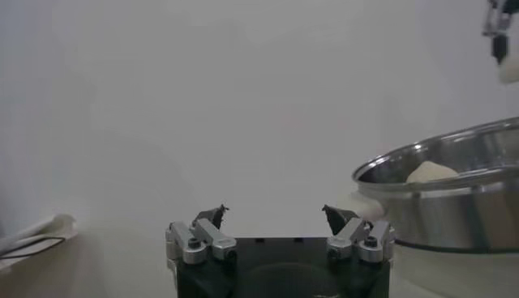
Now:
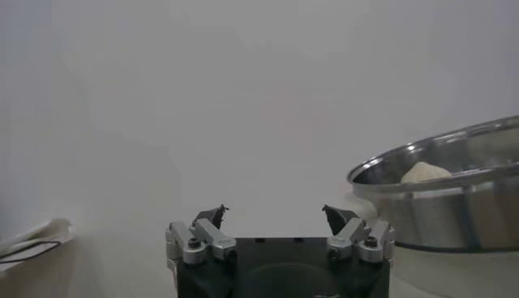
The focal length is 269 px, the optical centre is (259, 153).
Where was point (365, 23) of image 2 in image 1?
[371, 20]
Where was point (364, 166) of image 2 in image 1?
[370, 165]
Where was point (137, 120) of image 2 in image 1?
[141, 117]
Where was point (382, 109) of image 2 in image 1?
[387, 108]
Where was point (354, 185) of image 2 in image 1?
[360, 184]
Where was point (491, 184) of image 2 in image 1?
[501, 184]
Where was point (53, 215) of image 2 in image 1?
[58, 211]
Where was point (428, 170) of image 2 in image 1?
[434, 169]
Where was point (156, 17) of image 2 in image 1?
[161, 14]
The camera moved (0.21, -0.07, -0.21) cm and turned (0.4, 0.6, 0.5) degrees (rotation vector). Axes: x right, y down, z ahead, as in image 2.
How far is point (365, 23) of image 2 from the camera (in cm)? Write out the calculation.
In image 1: (371, 20)
Lens distortion: small
Corrected for the turn = (371, 20) rotated by (-0.4, -0.6, -0.5) degrees = (366, 22)
Parallax in x = 366 − 365 = 1 px, too small to triangulate
Depth by eye ≈ 64.8 cm
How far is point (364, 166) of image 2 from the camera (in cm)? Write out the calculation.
In image 1: (370, 165)
Lens distortion: small
Corrected for the turn = (370, 165) rotated by (-0.4, -0.6, -0.5) degrees = (367, 166)
Parallax in x = 367 − 364 = 3 px, too small to triangulate
Depth by eye ≈ 44.4 cm
